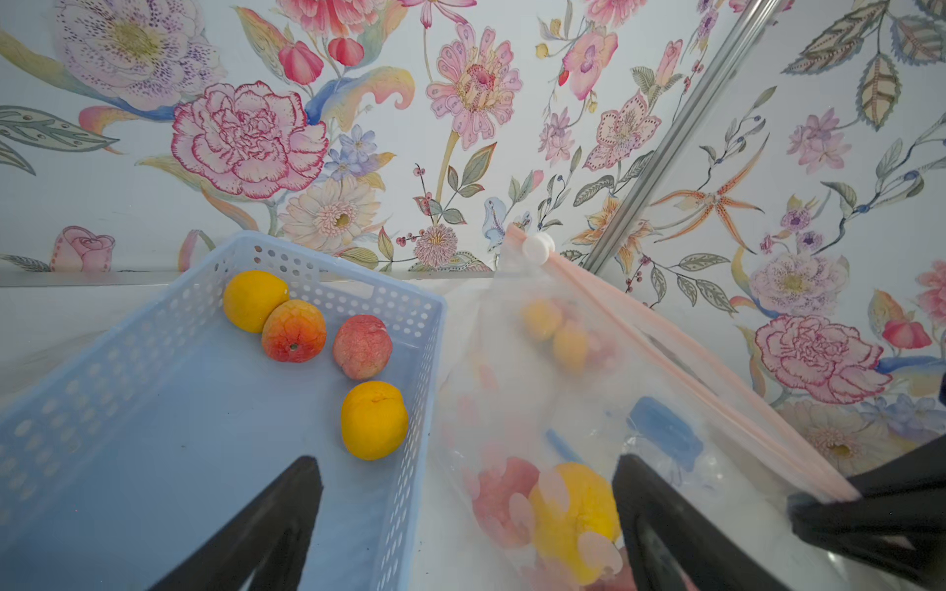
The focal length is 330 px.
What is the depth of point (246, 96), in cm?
36.6
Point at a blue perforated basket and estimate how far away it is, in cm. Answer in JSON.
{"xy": [162, 427], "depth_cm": 28.1}
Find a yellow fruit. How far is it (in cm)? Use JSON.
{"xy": [254, 292], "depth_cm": 35.0}
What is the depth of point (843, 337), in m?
0.532
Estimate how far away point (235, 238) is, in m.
0.366
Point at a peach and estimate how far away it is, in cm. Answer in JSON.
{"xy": [362, 347], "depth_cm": 35.9}
